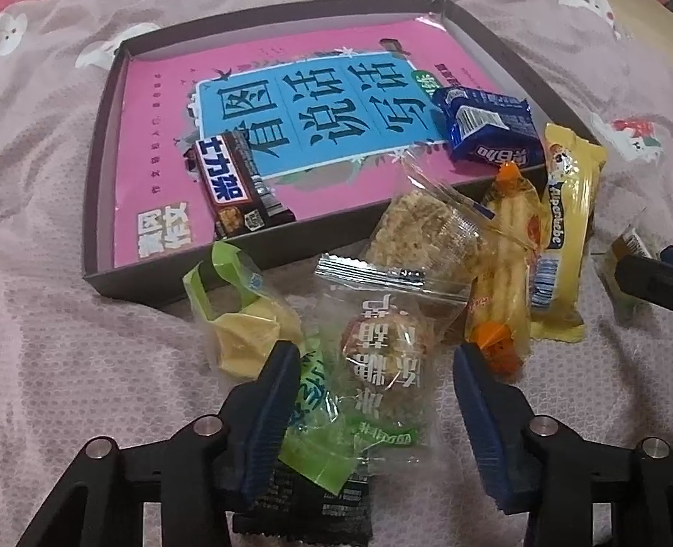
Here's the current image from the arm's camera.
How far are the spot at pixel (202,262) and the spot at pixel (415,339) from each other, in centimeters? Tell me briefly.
It's about 9.3 cm.
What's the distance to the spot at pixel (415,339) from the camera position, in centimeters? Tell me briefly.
About 12.3 cm from the camera.
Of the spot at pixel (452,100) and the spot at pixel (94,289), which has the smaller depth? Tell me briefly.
The spot at pixel (94,289), it seems.
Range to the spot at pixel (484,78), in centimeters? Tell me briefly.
It's roughly 26.9 cm from the lens.
